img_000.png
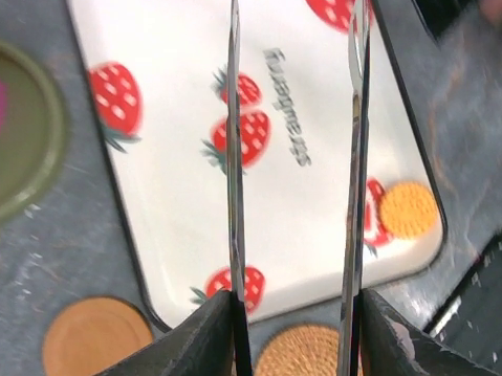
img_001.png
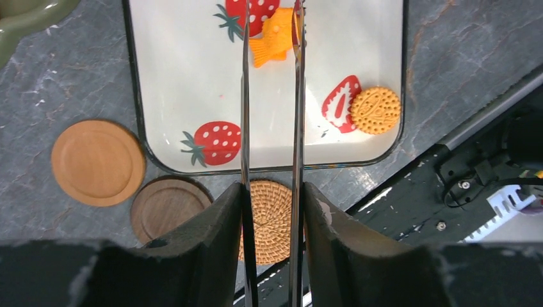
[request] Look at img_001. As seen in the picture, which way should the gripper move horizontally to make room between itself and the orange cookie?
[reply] left
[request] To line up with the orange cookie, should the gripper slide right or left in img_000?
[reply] right
